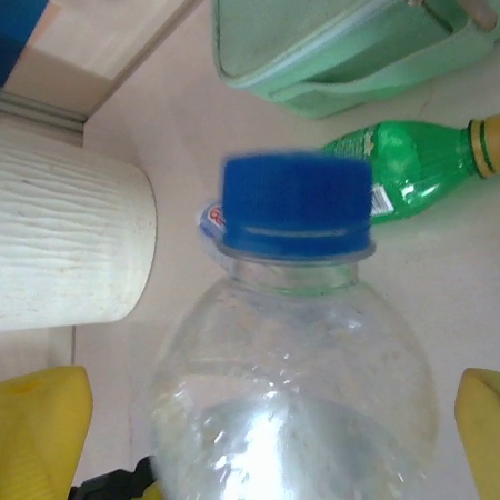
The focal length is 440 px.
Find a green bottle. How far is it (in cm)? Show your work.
Location: (421, 160)
Edges: (416, 121), (441, 197)
Apparent span = √((441 − 416)² + (197 − 121)²) = 80 px
Real span ≈ 4.4 cm
Depth = focal length × real span / apparent span = 440 × 4.4 / 80 = 24.2 cm
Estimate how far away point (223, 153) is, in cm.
45.3
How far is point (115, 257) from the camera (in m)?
0.499
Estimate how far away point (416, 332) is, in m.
0.273
